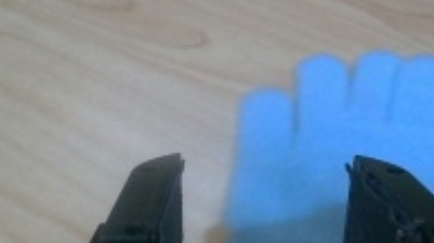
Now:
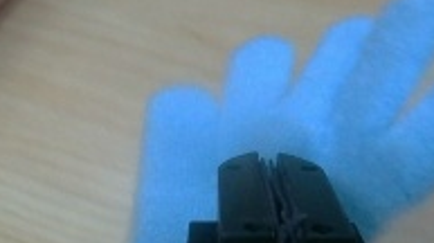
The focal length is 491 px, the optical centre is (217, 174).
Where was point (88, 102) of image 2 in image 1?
out of view
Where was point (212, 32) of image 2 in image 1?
out of view
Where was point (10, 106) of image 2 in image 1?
out of view
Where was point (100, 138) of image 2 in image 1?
out of view
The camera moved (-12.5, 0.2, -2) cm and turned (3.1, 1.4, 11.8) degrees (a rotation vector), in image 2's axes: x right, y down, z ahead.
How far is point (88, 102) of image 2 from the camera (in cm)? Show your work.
Same point in image 1: out of view, so can't triangulate
Depth ≈ 26.0 cm
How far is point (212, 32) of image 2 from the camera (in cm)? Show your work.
Same point in image 1: out of view, so can't triangulate
Depth ≈ 27.6 cm
